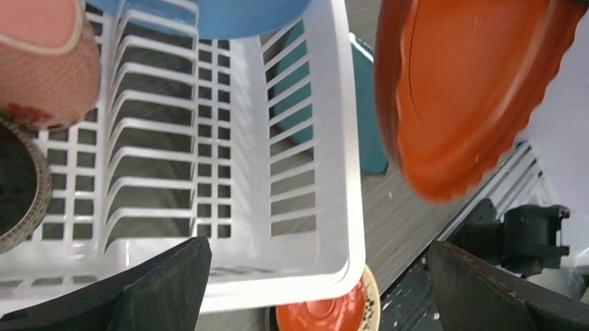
Query: Across the image, toward the dish rack @ column 178, row 166, which way does the red saucer @ column 317, row 323 need to go? Left or right?
Result: Left.
Query: Seen from the wrist camera, is moving the red saucer @ column 317, row 323 toward the pink mug a move to the right or to the left?
Result: Left.
Query: Does sliding the pink mug across to the red saucer @ column 317, row 323 bring it closer to the camera or take it farther from the camera?
Result: Farther.
Query: Toward the red saucer @ column 317, row 323 in the image: is the pink mug moved up or down?
Result: Down.
